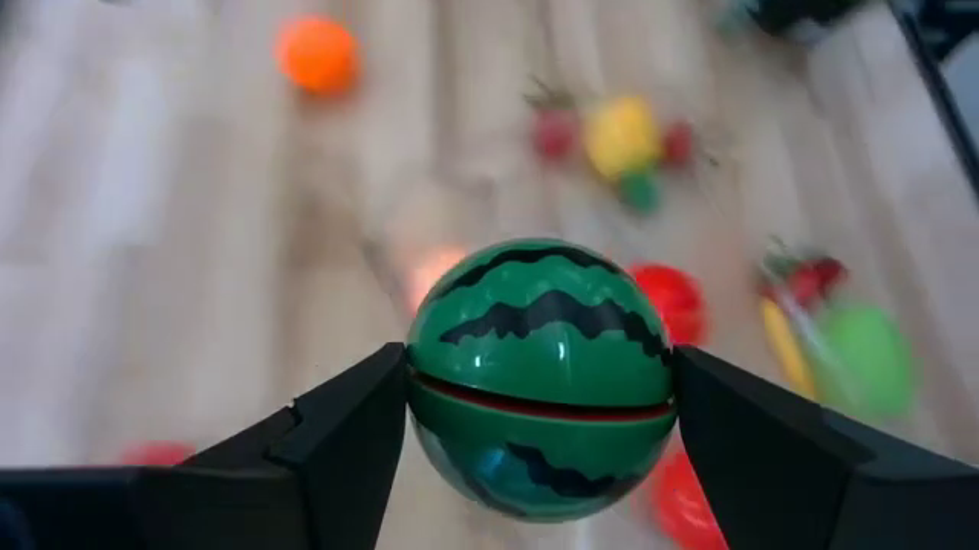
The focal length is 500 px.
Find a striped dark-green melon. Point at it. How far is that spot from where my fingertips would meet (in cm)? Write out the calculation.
Where the fingertips would meet: pixel (539, 366), depth ≈ 11.0 cm
Striped dark-green melon: pixel (539, 375), depth ≈ 8.7 cm
Forward = object depth − fingertip depth = 8.7 − 11.0 = -2.3 cm
Right of the fingertips ≈ -0.2 cm
Down from the fingertips ≈ -0.2 cm
Straight-line distance = √(forward² + right² + down²) = √((-2.3)² + (-0.2)² + (-0.2)²) = 2.3 cm
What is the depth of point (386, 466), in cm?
8.9
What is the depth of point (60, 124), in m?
0.328
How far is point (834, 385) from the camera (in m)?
0.281
